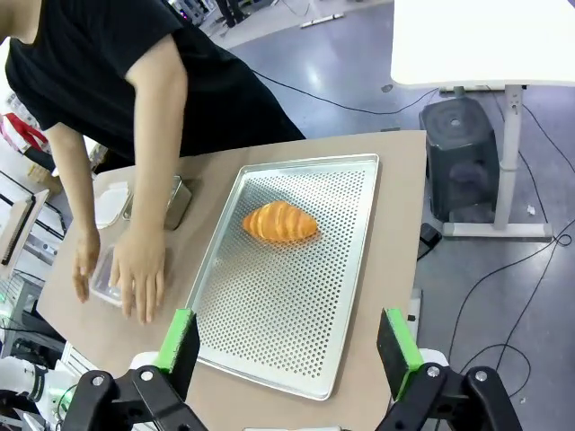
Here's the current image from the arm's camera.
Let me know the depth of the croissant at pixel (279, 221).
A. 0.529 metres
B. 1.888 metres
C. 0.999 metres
A

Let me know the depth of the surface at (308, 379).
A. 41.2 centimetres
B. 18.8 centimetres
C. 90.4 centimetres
A

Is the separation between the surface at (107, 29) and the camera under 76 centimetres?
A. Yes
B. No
A

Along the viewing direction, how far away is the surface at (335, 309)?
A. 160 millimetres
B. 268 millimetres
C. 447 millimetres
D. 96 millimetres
C

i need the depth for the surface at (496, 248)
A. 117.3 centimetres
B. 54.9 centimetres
A

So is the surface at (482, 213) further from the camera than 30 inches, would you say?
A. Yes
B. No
A

